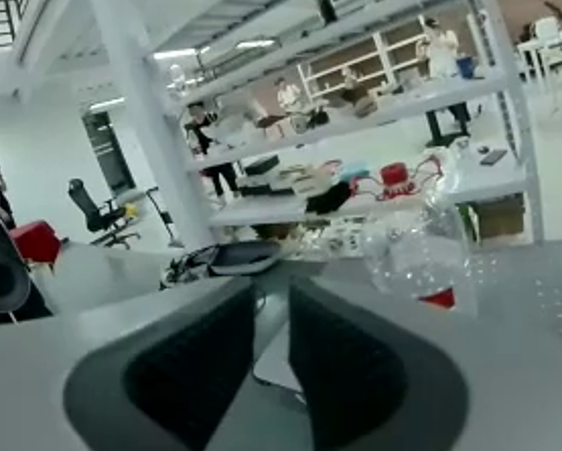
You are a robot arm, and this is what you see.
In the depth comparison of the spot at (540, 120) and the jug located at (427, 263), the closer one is the jug located at (427, 263).
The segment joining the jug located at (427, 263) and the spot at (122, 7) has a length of 2.33 metres.
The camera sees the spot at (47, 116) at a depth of 4.27 metres.
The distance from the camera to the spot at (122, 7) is 1.61 metres.
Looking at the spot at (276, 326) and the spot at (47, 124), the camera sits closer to the spot at (276, 326).
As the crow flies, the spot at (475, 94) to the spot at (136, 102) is 1.96 metres.
